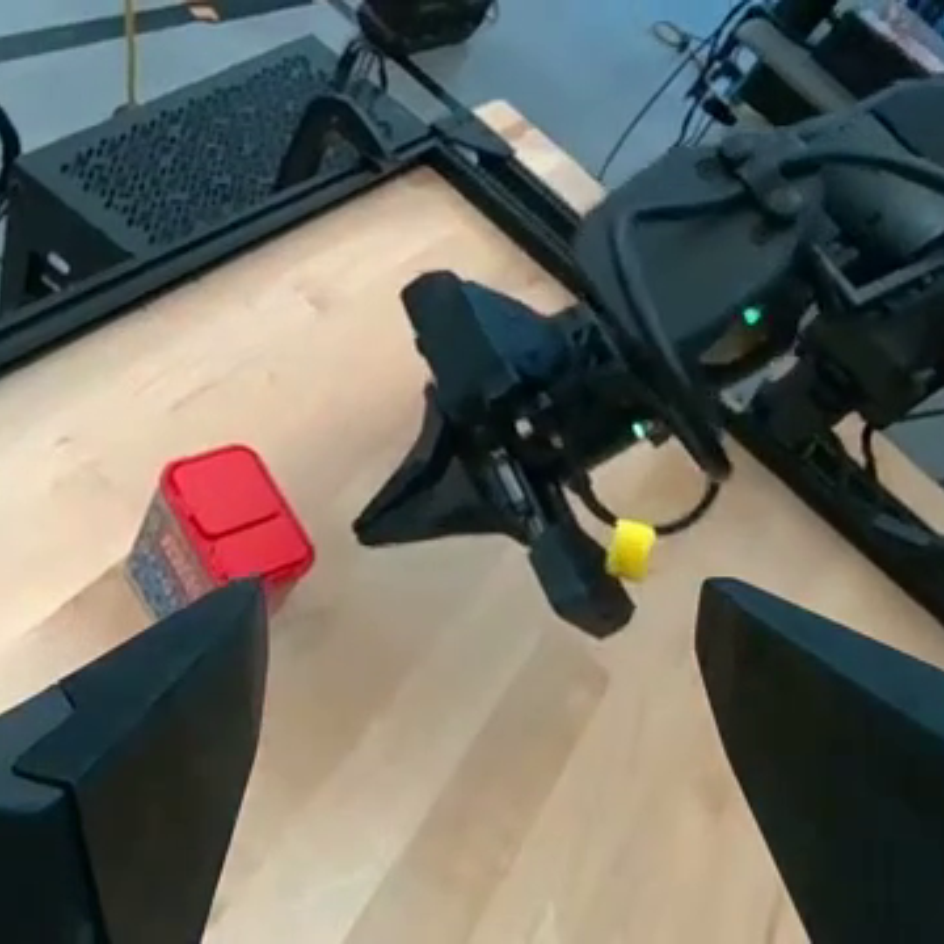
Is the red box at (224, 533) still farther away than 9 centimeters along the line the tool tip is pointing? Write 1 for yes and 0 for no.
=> 1
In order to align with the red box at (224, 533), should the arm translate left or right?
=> From what I can see, left.
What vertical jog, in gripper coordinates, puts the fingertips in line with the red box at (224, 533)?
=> It's 7.3 centimeters down.
